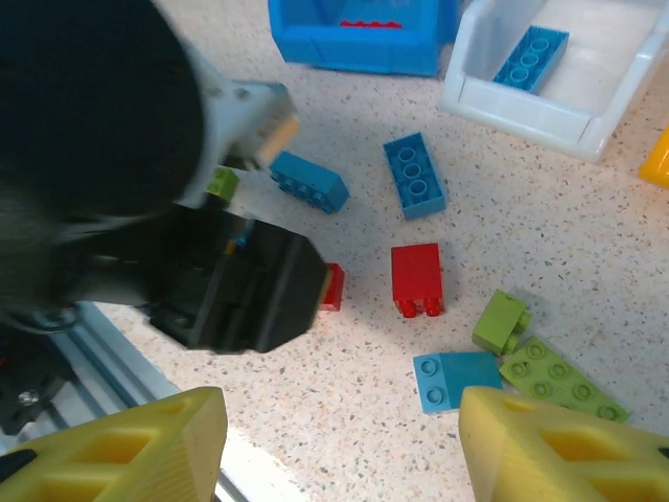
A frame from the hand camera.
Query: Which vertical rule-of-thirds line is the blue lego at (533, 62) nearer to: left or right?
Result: Right
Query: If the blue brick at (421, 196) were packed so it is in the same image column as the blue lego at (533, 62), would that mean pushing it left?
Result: No
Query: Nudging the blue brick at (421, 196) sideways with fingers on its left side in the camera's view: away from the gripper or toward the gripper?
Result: Away from the gripper
